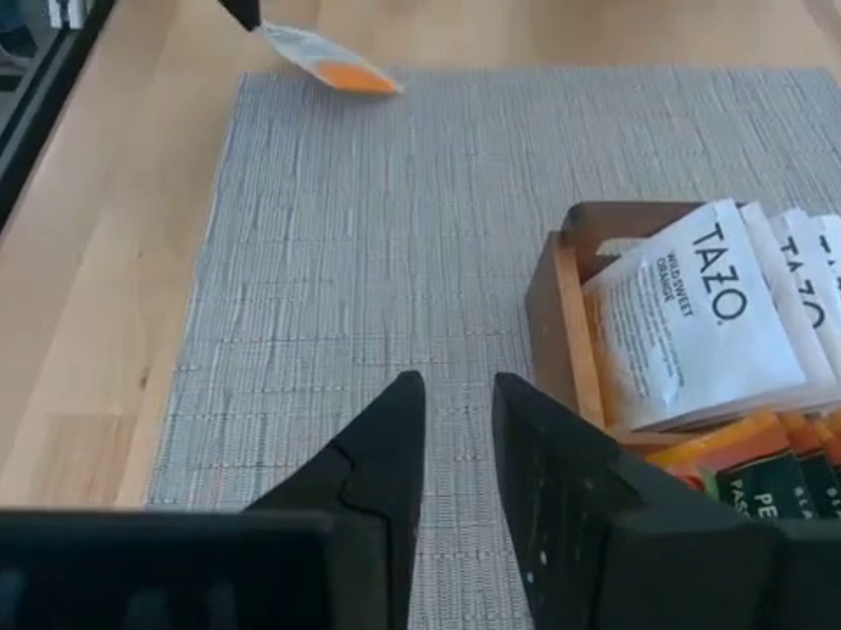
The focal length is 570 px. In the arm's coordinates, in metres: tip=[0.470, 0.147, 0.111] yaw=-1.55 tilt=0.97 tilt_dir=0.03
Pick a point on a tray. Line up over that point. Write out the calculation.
Tray: pixel (573, 333)
Where the gripper would land: (441, 549)
Error right in the image ≈ 0.044 m
Error up in the image ≈ 0.058 m
Image right, in the arm's axes = (cos(yaw), sin(yaw)) = (cos(-1.55), sin(-1.55)) = (0.021, -1.000)
Image up, in the arm's axes = (-sin(yaw), cos(yaw)) = (1.000, 0.021)
Move = error right * image right + error up * image up = 0.044 * (0.021, -1.000) + 0.058 * (1.000, 0.021) = (0.059, -0.043) m
Target = tip + move = (0.470, 0.147) + (0.059, -0.043) = (0.529, 0.104) m
Distance to move = sqrt(0.059^2 + (-0.043)^2) = 0.073 m
Already lined up (within 0.02 m)? 0.073 >= 0.02, so no
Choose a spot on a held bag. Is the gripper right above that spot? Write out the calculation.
Held bag: pixel (323, 62)
Where the gripper would land: (441, 549)
Error right in the image ≈ -0.059 m
Error up in the image ≈ 0.250 m
Image right, in the arm's axes = (cos(yaw), sin(yaw)) = (cos(-1.55), sin(-1.55)) = (0.021, -1.000)
Image up, in the arm's axes = (-sin(yaw), cos(yaw)) = (1.000, 0.021)
Move = error right * image right + error up * image up = -0.059 * (0.021, -1.000) + 0.250 * (1.000, 0.021) = (0.249, 0.064) m
Target = tip + move = (0.470, 0.147) + (0.249, 0.064) = (0.719, 0.211) m
Distance to move = sqrt(0.249^2 + 0.064^2) = 0.257 m
Lined up (within 0.02 m)? 0.257 >= 0.02, so no
